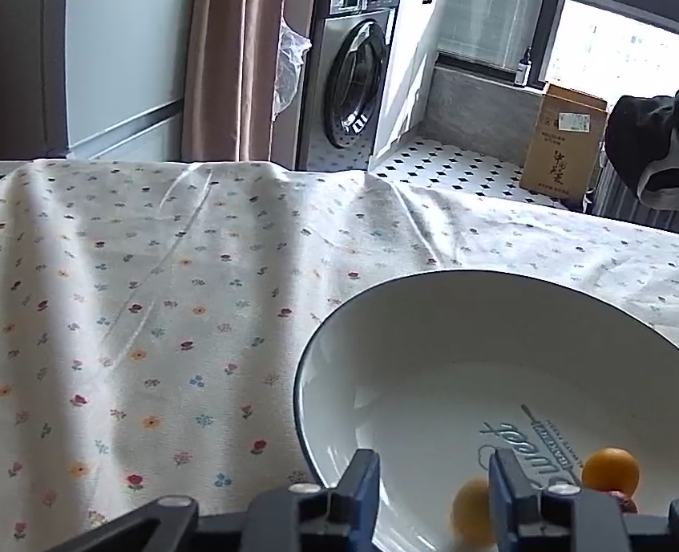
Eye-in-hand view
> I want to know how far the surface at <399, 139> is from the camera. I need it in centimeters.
approx. 260.1 cm
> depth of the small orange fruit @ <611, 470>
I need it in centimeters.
approx. 21.7 cm
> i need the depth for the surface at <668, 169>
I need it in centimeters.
approx. 105.7 cm
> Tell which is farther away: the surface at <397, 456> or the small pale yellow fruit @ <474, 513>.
the surface at <397, 456>
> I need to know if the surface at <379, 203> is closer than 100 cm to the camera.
yes
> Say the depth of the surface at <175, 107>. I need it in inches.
approx. 44.5 in
